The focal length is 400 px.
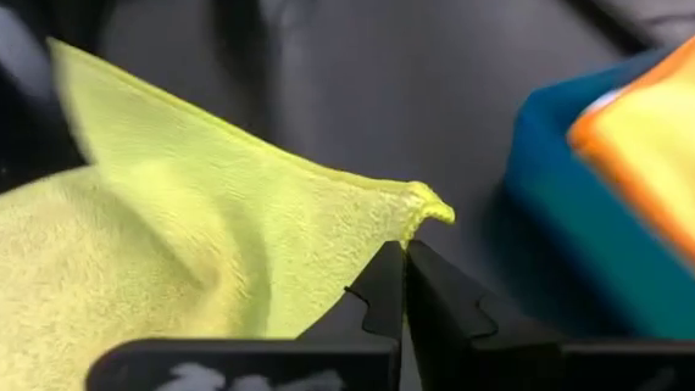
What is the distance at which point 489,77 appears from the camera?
319mm

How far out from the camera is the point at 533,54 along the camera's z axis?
0.340 m

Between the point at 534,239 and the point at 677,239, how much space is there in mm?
68

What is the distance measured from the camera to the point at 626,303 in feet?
0.621

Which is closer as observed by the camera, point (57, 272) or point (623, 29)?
point (57, 272)

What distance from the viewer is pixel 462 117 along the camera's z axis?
11.41 inches

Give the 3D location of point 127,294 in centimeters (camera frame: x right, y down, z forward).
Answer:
(-11.1, 5.0, 20.4)

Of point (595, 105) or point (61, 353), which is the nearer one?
point (61, 353)

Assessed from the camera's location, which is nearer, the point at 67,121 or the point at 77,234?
the point at 77,234

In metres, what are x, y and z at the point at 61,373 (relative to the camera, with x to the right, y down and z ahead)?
(-0.129, 0.080, 0.183)

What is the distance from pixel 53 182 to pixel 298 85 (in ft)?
0.562

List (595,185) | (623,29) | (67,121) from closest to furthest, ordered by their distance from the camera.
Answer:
(595,185) → (67,121) → (623,29)

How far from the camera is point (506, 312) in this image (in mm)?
64

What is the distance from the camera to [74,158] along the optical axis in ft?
0.858

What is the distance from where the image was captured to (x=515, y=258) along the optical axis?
22.0 centimetres

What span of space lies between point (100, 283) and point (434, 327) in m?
0.196

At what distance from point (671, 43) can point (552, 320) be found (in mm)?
303

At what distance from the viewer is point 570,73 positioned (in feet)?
1.065

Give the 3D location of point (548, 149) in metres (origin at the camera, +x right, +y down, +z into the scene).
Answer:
(0.107, -0.025, 0.203)

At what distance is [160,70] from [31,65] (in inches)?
4.00

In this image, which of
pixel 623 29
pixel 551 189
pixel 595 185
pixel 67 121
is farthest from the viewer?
pixel 623 29

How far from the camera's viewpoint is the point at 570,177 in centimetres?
19.5

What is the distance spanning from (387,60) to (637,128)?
0.634 feet
